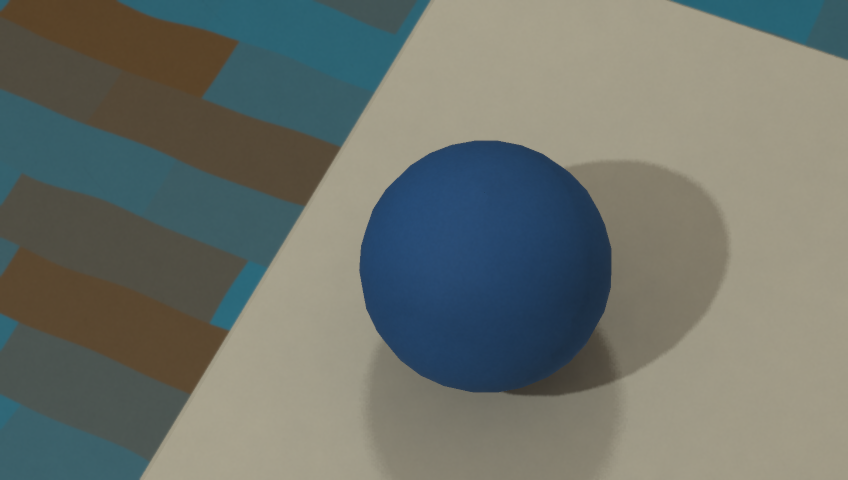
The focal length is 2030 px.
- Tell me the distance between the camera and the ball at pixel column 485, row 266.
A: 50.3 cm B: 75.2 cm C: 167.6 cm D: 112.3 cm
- A: 50.3 cm
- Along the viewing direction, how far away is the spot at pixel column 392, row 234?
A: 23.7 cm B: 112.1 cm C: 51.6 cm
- C: 51.6 cm
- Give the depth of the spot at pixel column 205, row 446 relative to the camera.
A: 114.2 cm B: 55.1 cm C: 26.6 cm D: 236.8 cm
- B: 55.1 cm
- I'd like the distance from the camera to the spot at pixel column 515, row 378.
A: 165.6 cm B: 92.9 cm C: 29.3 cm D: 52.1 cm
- D: 52.1 cm
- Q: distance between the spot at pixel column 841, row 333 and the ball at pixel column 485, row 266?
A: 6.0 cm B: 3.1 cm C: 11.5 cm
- C: 11.5 cm
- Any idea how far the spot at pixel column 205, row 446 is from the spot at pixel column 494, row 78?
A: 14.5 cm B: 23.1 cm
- A: 14.5 cm
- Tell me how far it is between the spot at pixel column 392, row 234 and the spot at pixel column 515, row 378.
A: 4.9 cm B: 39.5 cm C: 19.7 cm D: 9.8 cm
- A: 4.9 cm
